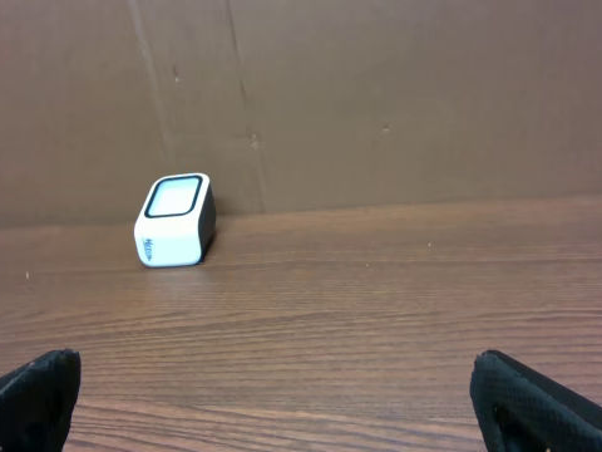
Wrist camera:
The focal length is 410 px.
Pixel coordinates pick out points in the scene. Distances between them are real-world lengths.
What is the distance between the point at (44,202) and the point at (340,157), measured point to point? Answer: Just about 562 mm.
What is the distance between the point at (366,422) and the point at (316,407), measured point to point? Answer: Just about 38 mm.
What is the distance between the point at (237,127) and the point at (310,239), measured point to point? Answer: Just about 206 mm.
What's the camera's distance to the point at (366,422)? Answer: Looks like 294 mm.
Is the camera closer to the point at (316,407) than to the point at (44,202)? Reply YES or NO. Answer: YES.
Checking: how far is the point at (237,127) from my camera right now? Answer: Its depth is about 611 mm.
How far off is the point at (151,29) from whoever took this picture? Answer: 565 mm from the camera.
